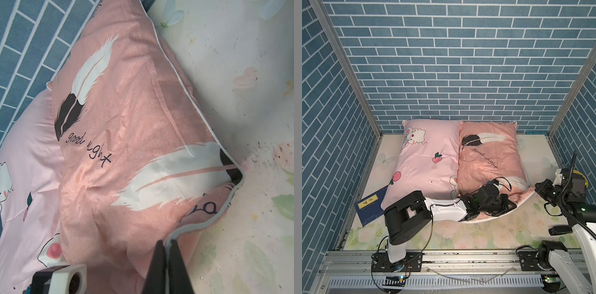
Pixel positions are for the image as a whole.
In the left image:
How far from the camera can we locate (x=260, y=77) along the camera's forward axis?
0.241 metres

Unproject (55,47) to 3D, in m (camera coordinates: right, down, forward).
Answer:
(-0.258, -0.261, 0.501)

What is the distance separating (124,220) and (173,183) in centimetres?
9.6

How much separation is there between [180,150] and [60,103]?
404 mm

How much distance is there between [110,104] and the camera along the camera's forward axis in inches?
13.53

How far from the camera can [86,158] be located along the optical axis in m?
0.333

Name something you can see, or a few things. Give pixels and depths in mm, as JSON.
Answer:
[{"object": "bunny pillowcase", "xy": [27, 152], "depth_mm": 490}, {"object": "floral desk", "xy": [281, 178], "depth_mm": 202}, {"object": "salmon feather pillowcase", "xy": [141, 115], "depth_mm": 270}]

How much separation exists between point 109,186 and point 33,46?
449 millimetres

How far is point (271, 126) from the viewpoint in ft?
0.723

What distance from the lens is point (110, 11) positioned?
0.387 metres

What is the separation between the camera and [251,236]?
212 mm

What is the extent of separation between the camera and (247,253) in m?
0.212

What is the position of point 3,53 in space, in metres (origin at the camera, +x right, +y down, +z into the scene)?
(-0.376, -0.230, 0.478)

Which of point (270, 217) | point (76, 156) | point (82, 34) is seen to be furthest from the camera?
point (82, 34)

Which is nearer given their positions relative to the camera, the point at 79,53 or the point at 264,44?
the point at 264,44

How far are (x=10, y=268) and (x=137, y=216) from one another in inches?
15.16

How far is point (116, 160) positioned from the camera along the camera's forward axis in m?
0.285

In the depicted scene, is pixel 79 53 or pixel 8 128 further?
pixel 8 128
